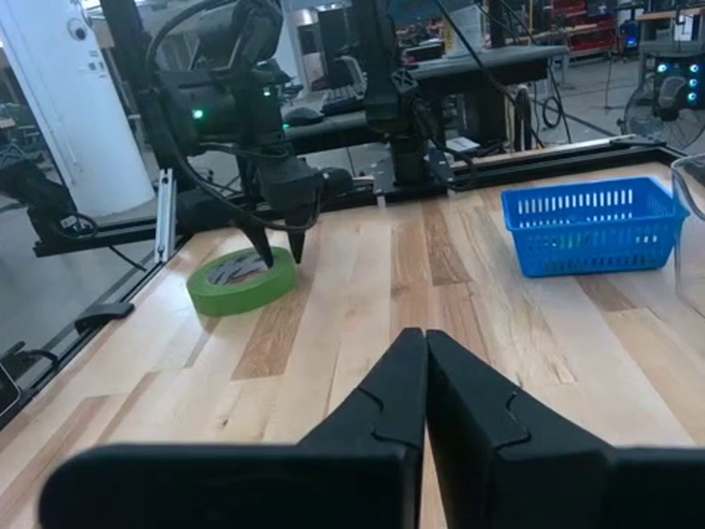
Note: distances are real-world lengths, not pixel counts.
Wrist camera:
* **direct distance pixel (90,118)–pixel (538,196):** 391.8cm
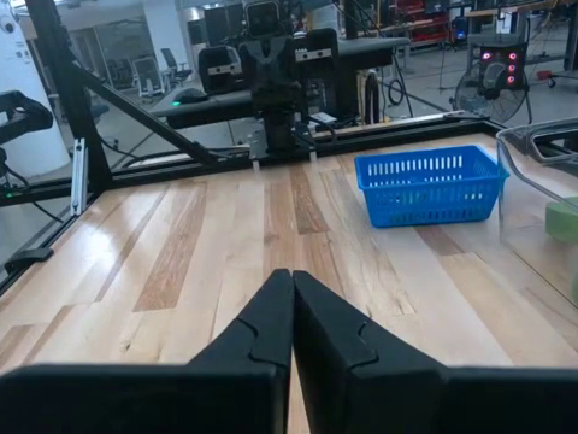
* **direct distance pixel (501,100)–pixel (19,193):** 363.6cm
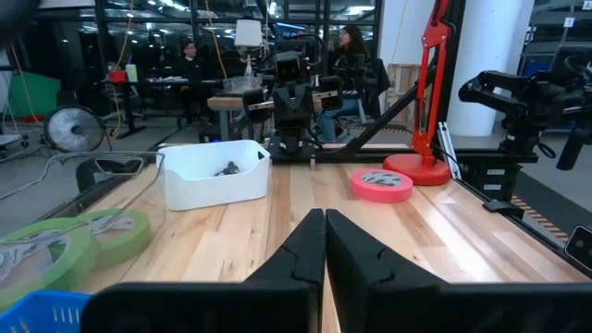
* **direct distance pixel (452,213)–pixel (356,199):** 16.8cm
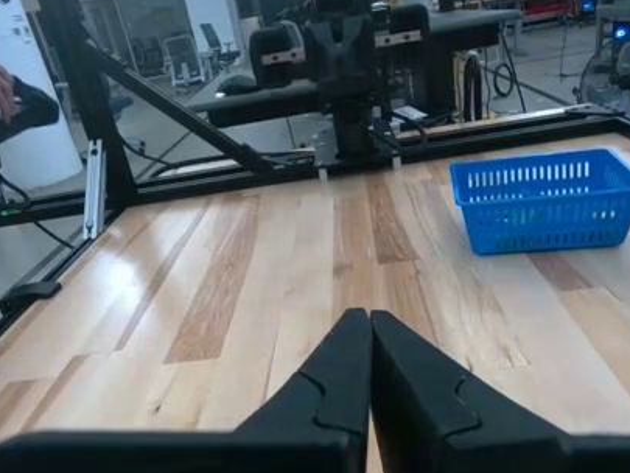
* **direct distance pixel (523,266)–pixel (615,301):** 8.0cm
